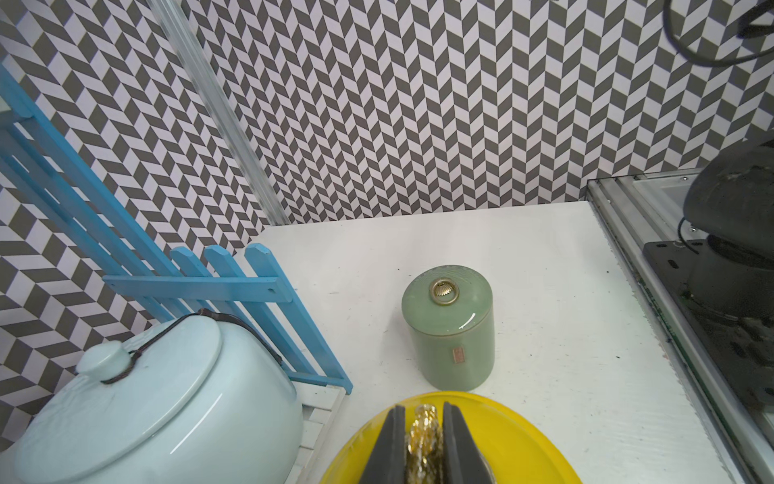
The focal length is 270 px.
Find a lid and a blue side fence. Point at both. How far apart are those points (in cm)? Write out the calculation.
Lid: at (447, 298), depth ≈ 22.2 cm
Blue side fence: at (170, 291), depth ≈ 23.8 cm
Gap across the image ≈ 24.3 cm
Depth gap = 23.8 - 22.2 = 1.6 cm
Straight-line distance = √(gap across the image² + depth gap²) = √(24.3² + 1.6²) = 24.4 cm
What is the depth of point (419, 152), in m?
0.556
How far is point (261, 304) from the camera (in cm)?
22.0
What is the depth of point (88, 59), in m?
0.395
